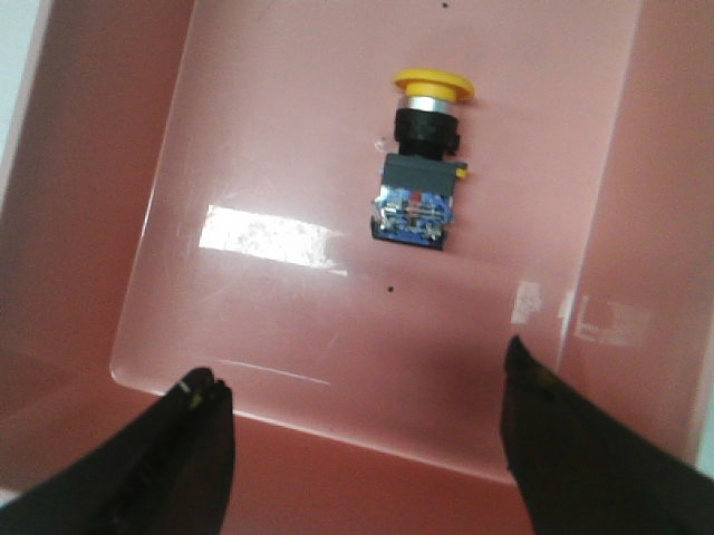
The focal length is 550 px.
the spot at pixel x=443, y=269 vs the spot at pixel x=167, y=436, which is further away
the spot at pixel x=443, y=269
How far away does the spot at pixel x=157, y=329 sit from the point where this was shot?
272 mm
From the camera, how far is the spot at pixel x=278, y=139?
275 mm
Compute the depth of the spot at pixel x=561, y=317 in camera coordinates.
276 mm
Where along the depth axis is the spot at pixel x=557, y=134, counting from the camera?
275 mm
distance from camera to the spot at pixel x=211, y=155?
275 mm
